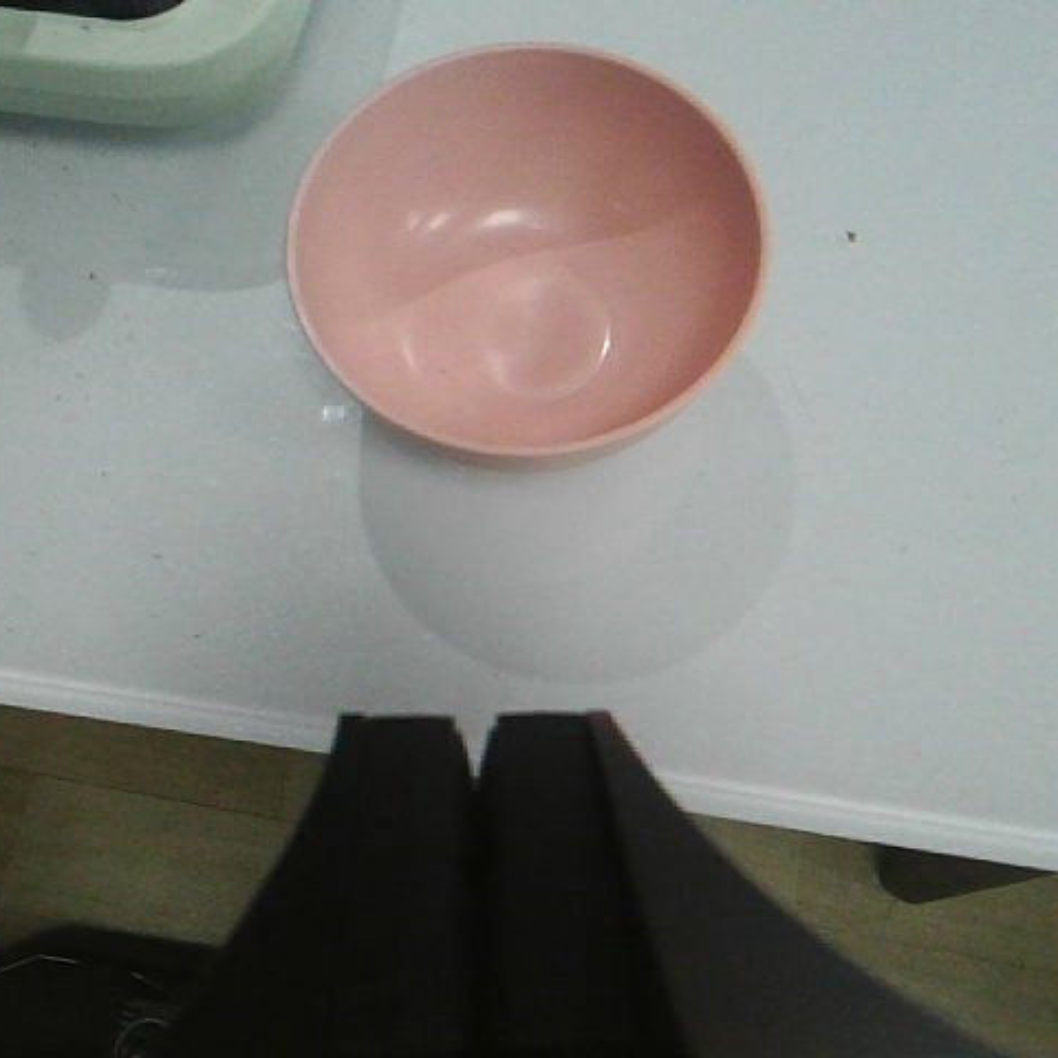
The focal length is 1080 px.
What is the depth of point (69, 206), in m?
0.380
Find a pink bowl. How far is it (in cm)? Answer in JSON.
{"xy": [523, 241], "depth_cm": 35.7}
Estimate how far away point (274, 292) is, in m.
0.366
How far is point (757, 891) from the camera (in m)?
0.078
